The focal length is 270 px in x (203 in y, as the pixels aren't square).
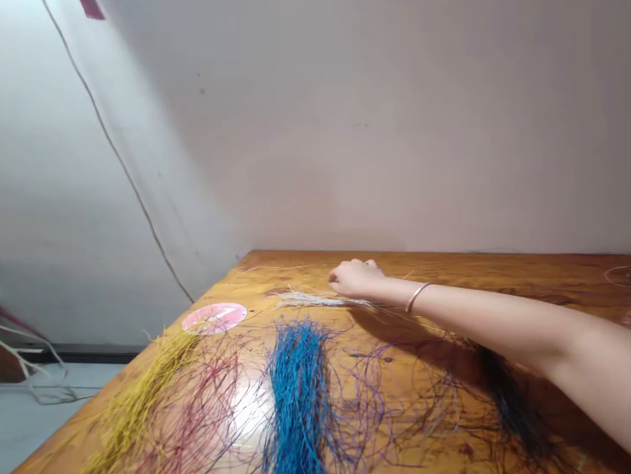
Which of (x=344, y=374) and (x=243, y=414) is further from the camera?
(x=344, y=374)

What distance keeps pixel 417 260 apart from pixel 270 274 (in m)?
0.39

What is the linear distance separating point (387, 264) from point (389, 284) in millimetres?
341

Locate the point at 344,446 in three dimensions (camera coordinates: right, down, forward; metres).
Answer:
(0.029, 0.297, 0.255)

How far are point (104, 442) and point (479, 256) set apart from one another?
2.745 ft

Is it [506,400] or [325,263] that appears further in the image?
[325,263]

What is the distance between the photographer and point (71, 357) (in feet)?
4.60

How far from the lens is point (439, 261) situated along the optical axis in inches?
27.04

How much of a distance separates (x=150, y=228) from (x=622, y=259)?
1.27 m

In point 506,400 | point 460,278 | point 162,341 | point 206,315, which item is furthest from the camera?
point 460,278

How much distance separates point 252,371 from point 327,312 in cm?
17.6

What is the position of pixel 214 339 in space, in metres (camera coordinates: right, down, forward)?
(-0.163, 0.227, 0.456)

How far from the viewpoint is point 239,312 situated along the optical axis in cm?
53.2

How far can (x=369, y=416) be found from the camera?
283 millimetres

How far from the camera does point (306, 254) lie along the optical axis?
0.80 meters

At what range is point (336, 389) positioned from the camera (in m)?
0.33

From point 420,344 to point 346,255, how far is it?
1.416ft

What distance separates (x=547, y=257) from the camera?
660mm

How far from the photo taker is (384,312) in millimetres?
475

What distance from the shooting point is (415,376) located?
32.9cm

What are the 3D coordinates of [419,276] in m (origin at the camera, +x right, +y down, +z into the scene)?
(0.249, 0.124, 0.613)

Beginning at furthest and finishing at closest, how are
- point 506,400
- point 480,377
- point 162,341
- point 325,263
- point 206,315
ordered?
point 325,263, point 206,315, point 162,341, point 480,377, point 506,400

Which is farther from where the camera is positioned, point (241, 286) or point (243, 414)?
point (241, 286)
